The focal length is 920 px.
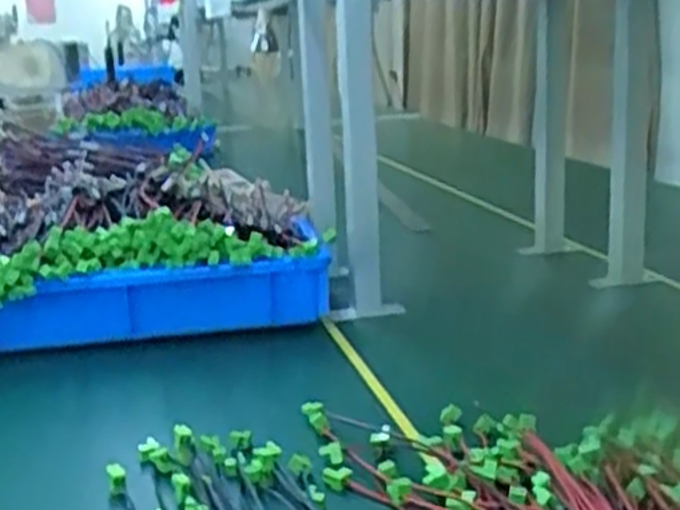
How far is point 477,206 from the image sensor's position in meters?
1.889

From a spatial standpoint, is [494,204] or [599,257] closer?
[599,257]

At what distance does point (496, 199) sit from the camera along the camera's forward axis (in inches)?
70.83

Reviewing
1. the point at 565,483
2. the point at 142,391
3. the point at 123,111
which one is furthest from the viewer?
the point at 123,111

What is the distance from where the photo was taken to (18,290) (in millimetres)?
936

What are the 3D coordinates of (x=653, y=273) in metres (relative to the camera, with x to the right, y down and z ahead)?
(0.405, 0.023, 1.193)

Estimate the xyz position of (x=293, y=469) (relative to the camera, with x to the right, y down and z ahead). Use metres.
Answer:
(-0.035, 0.161, 0.691)

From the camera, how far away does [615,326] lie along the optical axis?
1.364 meters

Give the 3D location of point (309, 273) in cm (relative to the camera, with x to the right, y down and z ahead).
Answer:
(-3.3, 2.0, 99.6)

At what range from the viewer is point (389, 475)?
65.6cm

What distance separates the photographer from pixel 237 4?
7.838ft

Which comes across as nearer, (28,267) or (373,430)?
(373,430)

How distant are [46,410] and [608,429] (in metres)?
0.507

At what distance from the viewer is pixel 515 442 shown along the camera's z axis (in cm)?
68.4

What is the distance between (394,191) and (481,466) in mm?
1661

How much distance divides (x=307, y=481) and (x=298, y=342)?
32.6cm

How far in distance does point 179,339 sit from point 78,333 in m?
0.107

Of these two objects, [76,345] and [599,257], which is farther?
[599,257]

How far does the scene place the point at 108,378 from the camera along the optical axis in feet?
3.030

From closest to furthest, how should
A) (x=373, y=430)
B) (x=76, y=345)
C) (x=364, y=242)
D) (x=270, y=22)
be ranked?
(x=373, y=430) < (x=76, y=345) < (x=364, y=242) < (x=270, y=22)

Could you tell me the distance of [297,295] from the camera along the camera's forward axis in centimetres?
100.1

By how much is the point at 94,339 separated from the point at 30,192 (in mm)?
379

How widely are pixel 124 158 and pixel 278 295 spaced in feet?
1.627
